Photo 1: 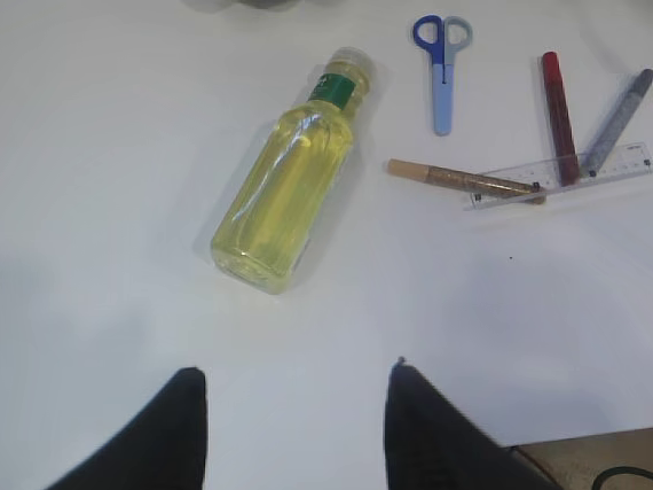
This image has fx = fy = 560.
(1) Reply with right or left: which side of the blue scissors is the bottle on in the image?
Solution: Left
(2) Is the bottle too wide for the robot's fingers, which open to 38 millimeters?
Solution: Yes
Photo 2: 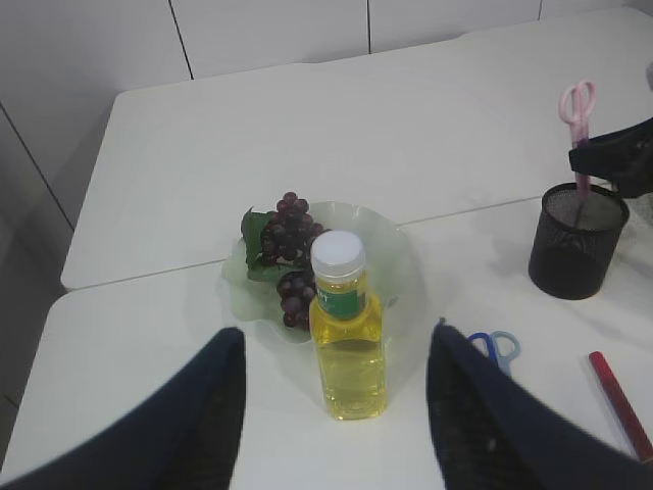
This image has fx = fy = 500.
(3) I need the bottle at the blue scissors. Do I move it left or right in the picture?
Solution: Right
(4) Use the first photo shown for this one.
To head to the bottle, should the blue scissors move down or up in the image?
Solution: Down
